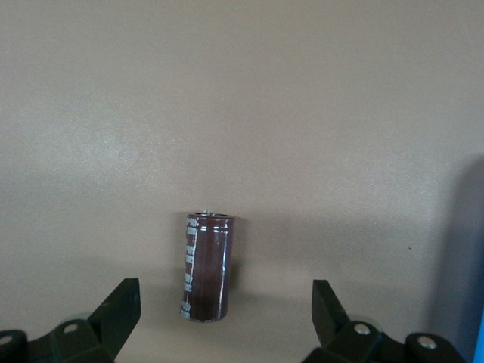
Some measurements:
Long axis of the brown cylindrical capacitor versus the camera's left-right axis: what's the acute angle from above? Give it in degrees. 86
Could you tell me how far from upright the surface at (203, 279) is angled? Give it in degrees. 86
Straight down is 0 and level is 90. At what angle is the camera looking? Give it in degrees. 3
